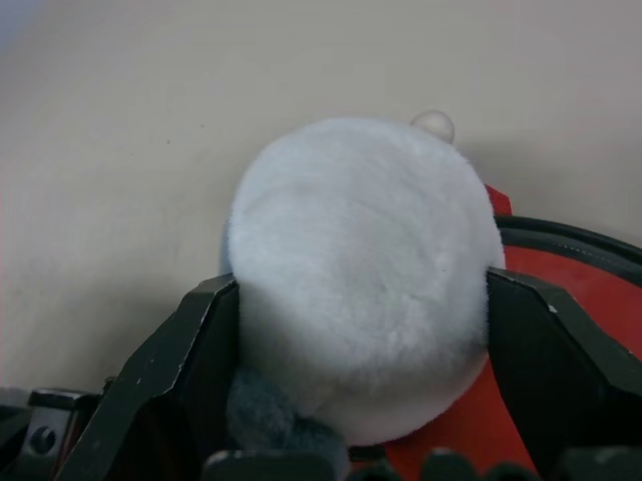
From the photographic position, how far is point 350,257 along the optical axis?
0.081 meters

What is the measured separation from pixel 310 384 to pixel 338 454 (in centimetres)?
1.5

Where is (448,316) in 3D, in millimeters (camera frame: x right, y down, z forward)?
(28, 16, 83)

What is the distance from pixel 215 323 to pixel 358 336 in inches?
1.08

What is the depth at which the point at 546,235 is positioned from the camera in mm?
131

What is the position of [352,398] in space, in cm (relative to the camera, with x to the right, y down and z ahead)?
(0.7, 3.2, 7.9)

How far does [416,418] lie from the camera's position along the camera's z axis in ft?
0.284

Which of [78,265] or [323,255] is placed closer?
[323,255]

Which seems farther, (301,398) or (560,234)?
(560,234)

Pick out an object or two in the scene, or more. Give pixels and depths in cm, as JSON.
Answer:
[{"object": "grey fluffy ball", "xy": [362, 260], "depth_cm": 8.1}]

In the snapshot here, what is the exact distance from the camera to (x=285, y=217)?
0.086 meters

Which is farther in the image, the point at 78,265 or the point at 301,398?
the point at 78,265

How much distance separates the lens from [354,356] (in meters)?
0.077

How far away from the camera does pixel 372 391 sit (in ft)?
0.261

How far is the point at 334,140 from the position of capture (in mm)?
94

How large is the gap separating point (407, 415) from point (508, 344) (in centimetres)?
2.6

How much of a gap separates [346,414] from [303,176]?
52 mm

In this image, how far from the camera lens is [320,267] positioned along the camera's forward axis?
0.263 feet
